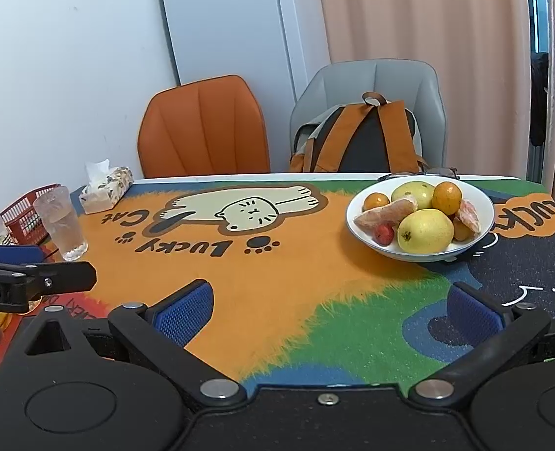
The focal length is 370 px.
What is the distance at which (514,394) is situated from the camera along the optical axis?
1.91 inches

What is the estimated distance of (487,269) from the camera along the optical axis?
0.39 metres

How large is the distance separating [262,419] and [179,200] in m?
0.73

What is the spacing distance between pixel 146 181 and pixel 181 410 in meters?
0.92

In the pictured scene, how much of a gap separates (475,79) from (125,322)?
1687mm

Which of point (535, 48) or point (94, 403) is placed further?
point (535, 48)

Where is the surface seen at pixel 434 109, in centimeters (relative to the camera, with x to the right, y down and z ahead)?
(39.2, -29.2, 83.2)

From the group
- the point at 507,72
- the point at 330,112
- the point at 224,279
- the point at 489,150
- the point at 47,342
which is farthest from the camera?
the point at 489,150

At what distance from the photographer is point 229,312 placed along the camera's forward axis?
435 mm

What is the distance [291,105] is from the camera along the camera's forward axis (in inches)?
50.45

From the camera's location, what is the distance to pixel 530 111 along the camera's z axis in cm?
137.5

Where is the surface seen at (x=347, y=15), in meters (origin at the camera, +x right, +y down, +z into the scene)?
(0.294, -0.950, 1.446)

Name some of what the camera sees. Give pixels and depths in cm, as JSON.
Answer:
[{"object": "mat", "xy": [298, 279], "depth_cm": 46.2}]

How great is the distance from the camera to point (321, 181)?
688 mm

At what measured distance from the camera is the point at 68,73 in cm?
92.2

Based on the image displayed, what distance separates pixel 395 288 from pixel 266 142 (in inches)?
36.62

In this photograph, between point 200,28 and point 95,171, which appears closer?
point 95,171

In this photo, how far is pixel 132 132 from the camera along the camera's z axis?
1.22 metres
